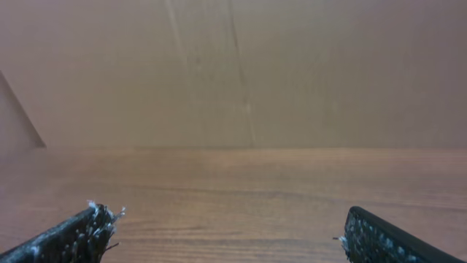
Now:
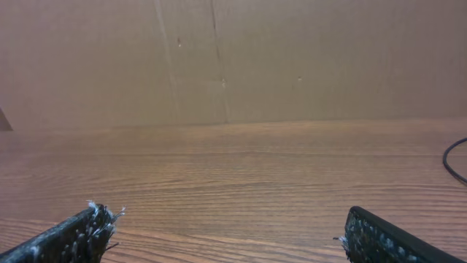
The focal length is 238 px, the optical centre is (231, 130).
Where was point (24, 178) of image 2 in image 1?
[51, 211]
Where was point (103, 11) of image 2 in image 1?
[120, 33]
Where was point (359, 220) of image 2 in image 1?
on the gripper
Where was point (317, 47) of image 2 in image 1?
[358, 66]
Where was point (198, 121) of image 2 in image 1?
[222, 144]
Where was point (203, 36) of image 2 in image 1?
[224, 57]
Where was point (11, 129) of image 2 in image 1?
[43, 145]
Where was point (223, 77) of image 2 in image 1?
[248, 100]
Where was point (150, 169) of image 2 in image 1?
[171, 208]
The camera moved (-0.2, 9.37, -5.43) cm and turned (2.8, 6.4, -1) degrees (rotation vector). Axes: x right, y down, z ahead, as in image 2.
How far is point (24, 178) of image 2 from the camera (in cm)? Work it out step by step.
Match in image 1: (51, 211)
Lens distortion: small
With the camera's turn undone = (51, 211) rotated by (-2.8, -6.4, 1) degrees = (-1, 229)
Parallax in y = 229 - 178 = 51 px
Pixels from centre = 229 - 130 = 99 px
Depth = (focal length * move down - pixels from centre * move ahead) / parallax = (238 * 9.37 - 99 * (-5.43)) / 51 = (2230.06 - (-537.57)) / 51 = 2767.63 / 51 = 54.3 cm
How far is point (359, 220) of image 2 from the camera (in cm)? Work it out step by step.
Match in image 1: it moves with the camera, so can't triangulate
Estimated depth: about 8.7 cm
